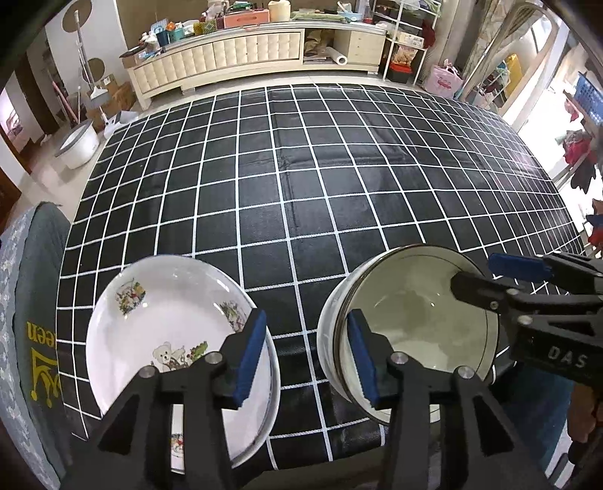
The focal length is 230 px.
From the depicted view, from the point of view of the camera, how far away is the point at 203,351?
0.529 feet

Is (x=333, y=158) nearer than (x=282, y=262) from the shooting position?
No

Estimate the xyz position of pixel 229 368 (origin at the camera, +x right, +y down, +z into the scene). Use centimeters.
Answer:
(-2.8, 4.2, 7.4)

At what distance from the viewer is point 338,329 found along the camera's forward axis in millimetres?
106

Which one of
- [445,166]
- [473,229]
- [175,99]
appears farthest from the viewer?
[175,99]

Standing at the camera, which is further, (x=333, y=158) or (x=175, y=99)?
(x=175, y=99)

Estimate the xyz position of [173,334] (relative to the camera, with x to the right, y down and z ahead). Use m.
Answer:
(-0.112, 0.069, 0.165)

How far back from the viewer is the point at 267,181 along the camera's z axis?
26.2 centimetres

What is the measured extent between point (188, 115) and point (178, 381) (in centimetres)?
42.8

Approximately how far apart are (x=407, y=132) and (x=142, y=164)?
43.4cm

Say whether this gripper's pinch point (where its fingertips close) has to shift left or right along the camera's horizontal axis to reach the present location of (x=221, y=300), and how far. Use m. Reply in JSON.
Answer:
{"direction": "left", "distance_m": 0.065}

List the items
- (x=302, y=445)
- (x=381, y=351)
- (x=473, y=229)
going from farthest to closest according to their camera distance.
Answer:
(x=473, y=229), (x=302, y=445), (x=381, y=351)

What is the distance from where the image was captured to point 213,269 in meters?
0.167

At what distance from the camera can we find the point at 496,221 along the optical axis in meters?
0.263

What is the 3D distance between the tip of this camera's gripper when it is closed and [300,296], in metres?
0.078

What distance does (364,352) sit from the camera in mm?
83

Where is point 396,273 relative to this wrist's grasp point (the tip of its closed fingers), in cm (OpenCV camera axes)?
(5.7, -2.2, 0.7)

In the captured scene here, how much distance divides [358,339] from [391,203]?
0.684 feet

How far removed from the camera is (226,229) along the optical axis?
0.233 meters

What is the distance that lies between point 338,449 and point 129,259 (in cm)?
29.4

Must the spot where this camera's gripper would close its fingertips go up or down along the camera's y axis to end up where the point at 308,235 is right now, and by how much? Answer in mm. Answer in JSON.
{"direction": "up", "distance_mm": 53}

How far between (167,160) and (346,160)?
0.842ft

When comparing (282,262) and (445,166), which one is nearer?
(282,262)

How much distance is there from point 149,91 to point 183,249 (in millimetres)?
1571

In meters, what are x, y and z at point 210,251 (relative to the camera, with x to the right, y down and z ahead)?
(-0.097, -0.001, 0.222)

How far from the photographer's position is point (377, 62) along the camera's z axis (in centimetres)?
119.8

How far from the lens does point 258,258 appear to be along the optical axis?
22.2cm
